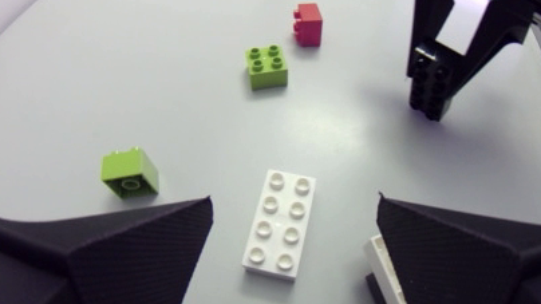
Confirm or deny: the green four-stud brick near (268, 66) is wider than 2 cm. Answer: yes
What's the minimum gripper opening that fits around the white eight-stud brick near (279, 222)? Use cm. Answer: roughly 3.0 cm
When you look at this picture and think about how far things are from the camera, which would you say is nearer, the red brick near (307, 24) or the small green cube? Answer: the small green cube
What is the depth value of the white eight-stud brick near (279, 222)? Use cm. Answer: roughly 17.0 cm
